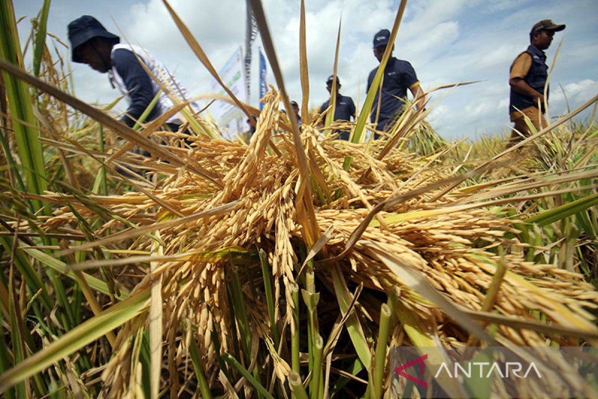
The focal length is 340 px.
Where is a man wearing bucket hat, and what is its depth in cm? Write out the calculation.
Position in the image: (127, 71)
Opposite edges: (70, 23), (182, 122)
Size in pixels = √((182 - 70)² + (122 - 23)²) = 149 px
Real size ≈ 91.0 cm
Distance from the camera = focal length × real size / size in pixels = 340 × 91.0 / 149 = 207.7 cm
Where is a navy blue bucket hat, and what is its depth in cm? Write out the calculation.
Position in the image: (86, 33)
Opposite edges: (69, 38), (115, 35)
Size in pixels = √((115 - 69)² + (38 - 35)²) = 46 px
Real size ≈ 28.4 cm
Distance from the camera = focal length × real size / size in pixels = 340 × 28.4 / 46 = 209.9 cm
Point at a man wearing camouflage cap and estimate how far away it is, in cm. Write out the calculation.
Position in the image: (530, 81)
Opposite edges: (516, 142), (544, 19)
Size in pixels = √((544 - 516)² + (142 - 19)²) = 126 px
Real size ≈ 96.7 cm
Distance from the camera = focal length × real size / size in pixels = 340 × 96.7 / 126 = 260.9 cm
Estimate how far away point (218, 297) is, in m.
0.713
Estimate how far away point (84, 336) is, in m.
0.610
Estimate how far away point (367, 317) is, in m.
0.735
